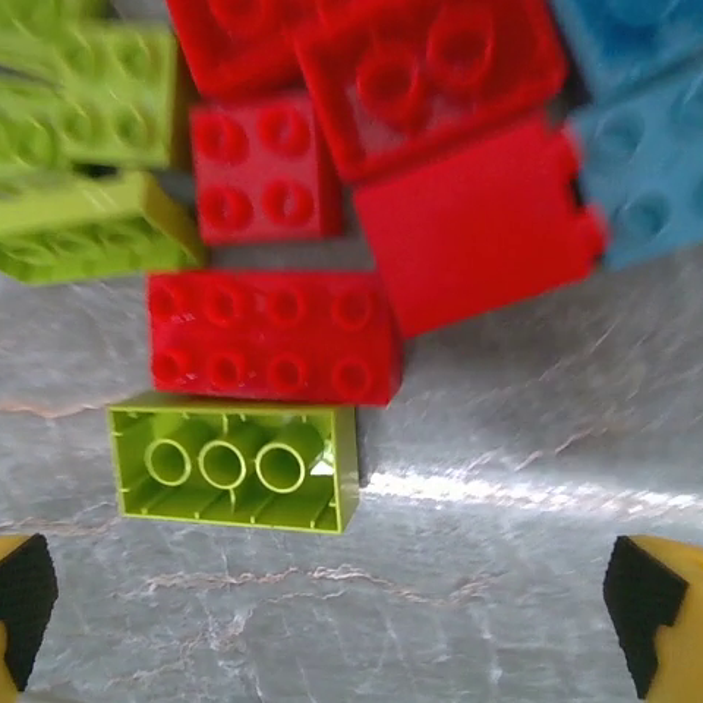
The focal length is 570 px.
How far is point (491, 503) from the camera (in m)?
0.15
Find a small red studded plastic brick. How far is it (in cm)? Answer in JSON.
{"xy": [306, 337], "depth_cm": 13.7}
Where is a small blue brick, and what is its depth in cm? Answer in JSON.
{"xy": [680, 169], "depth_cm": 10.9}
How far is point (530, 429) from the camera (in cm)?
14.5
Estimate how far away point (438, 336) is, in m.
0.15
